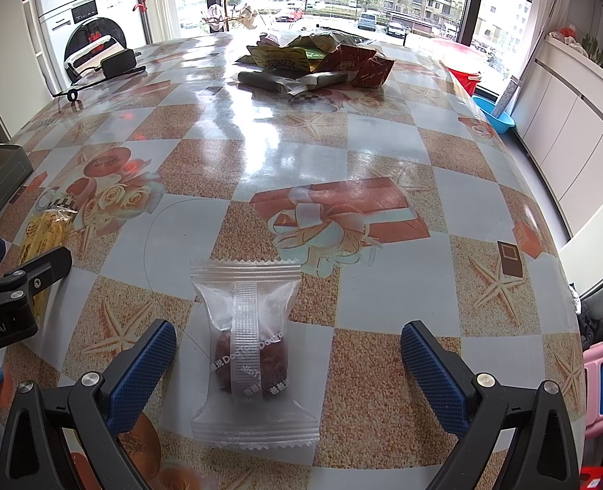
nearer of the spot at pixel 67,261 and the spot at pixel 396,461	the spot at pixel 396,461
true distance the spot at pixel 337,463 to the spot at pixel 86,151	31.0 cm
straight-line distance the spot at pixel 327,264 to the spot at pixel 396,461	10.1 cm
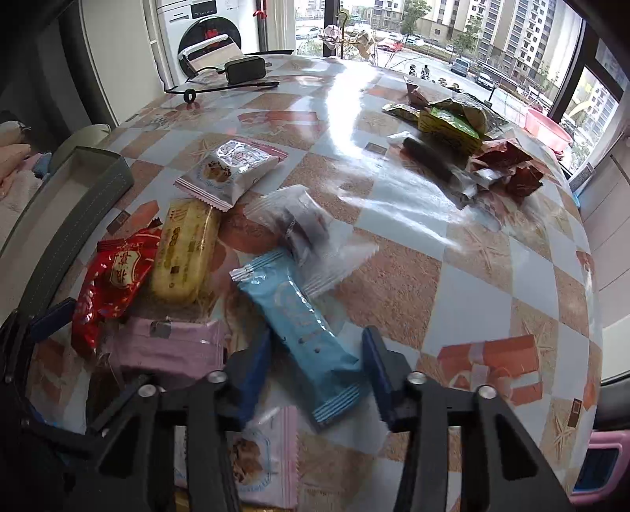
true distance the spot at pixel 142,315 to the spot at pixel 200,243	6.4 cm
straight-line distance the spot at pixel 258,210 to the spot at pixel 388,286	9.5 cm
